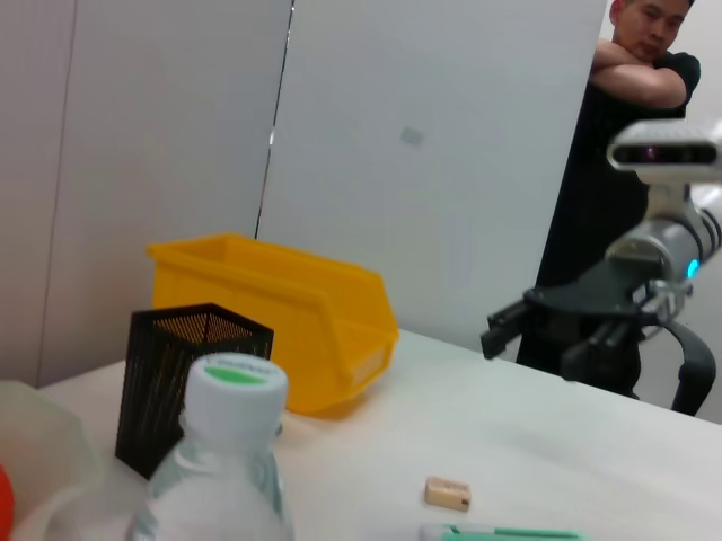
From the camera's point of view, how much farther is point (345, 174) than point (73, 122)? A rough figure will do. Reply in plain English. I'd say 34 centimetres.
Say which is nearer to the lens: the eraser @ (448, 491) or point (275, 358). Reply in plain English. It's the eraser @ (448, 491).
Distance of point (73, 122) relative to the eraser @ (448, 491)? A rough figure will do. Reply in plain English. I'd say 44 centimetres.
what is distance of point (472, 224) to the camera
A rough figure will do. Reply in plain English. The depth is 91 centimetres.
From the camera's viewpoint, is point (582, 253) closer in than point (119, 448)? no
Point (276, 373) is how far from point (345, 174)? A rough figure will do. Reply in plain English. About 74 centimetres apart.
